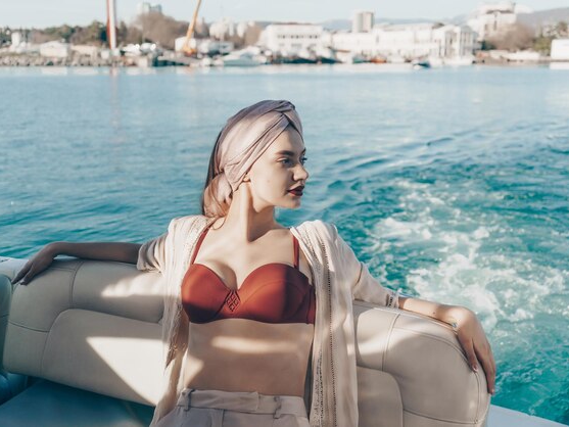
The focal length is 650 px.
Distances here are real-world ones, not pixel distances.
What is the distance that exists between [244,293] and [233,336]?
0.36 feet

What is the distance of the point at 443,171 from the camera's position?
934cm

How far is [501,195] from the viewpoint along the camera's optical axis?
7396 millimetres

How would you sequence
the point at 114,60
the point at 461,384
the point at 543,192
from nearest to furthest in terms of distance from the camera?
the point at 461,384 → the point at 543,192 → the point at 114,60

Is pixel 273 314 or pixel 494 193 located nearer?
pixel 273 314

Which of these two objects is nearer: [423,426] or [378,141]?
[423,426]

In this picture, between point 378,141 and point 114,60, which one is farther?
point 114,60

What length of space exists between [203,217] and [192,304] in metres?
0.31

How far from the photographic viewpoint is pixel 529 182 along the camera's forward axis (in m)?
8.16

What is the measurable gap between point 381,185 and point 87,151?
23.4ft

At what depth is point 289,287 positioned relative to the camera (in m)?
1.55

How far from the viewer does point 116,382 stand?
1.93m

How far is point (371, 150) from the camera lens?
12.1m

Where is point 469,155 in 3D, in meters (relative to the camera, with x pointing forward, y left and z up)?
(11.14, -3.15, 0.98)

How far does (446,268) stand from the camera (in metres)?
5.12

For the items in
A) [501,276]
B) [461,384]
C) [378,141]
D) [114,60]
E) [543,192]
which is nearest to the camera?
[461,384]

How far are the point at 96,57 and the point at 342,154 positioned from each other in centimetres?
6994

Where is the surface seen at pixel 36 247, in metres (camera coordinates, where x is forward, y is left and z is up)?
(6.93, 2.64, -0.36)

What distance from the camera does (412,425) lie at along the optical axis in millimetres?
1574

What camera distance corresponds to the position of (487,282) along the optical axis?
4.77 metres

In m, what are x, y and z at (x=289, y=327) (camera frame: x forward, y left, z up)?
(1.58, -0.01, -0.28)

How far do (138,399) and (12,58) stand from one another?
8115cm

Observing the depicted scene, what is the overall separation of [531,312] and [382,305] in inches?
115
